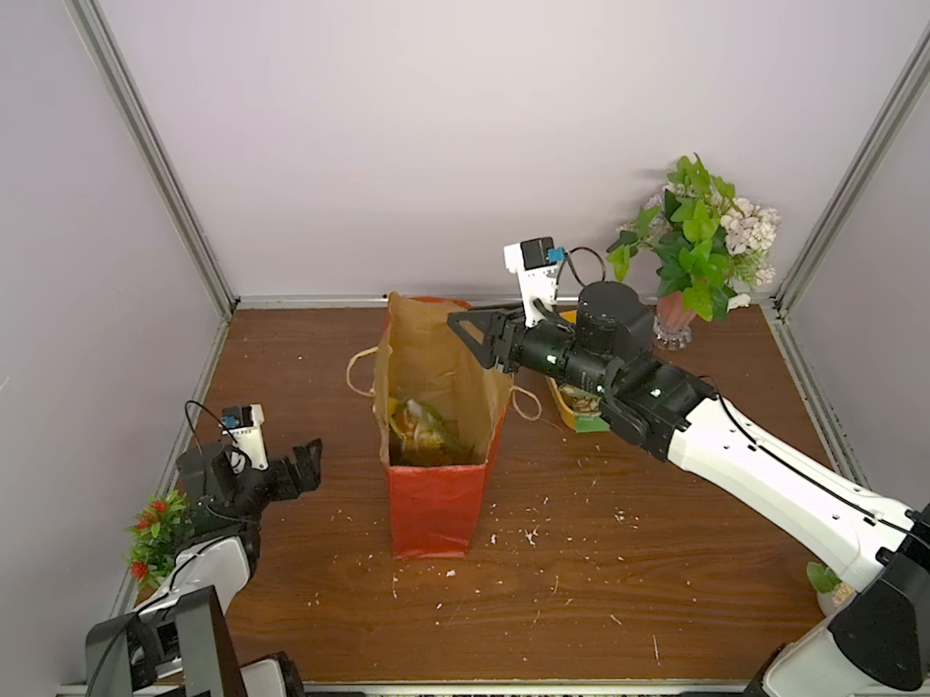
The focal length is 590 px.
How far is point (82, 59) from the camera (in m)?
0.849
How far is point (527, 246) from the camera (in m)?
0.617
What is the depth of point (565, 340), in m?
0.612
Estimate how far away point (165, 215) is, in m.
1.064
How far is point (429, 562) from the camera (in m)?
0.888
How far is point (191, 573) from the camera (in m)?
0.543
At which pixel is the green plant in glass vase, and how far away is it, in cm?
(698, 230), 88.8 cm
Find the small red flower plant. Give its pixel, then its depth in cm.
(162, 527), 75.7 cm
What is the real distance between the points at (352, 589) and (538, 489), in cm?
32.8
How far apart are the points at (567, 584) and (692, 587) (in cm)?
18.4
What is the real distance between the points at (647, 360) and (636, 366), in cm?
2.1
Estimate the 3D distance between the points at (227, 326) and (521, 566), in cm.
81.6
